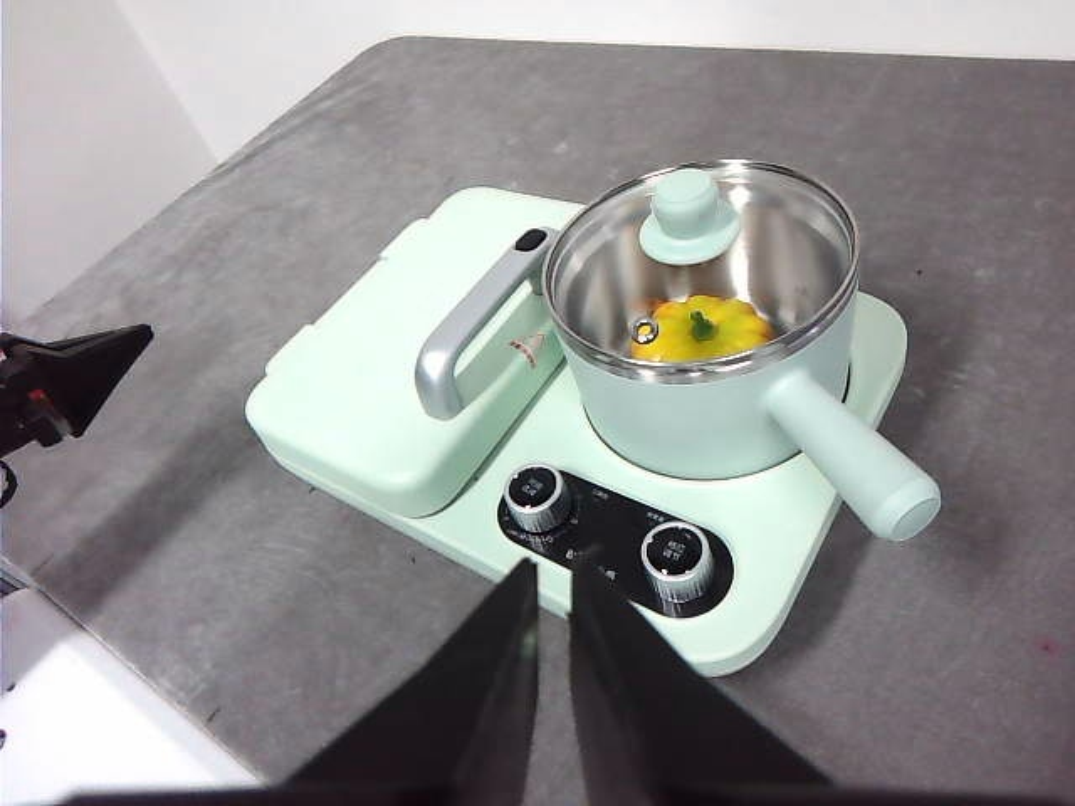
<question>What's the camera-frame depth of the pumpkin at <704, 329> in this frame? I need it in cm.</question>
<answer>39.8 cm.</answer>
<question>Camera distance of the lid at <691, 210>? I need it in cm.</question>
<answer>35.8 cm.</answer>
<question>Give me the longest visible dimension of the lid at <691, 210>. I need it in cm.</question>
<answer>15.5 cm.</answer>
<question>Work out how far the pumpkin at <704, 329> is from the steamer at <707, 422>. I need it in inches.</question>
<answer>2.2 in.</answer>
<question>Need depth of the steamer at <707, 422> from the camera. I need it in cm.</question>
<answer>36.7 cm.</answer>
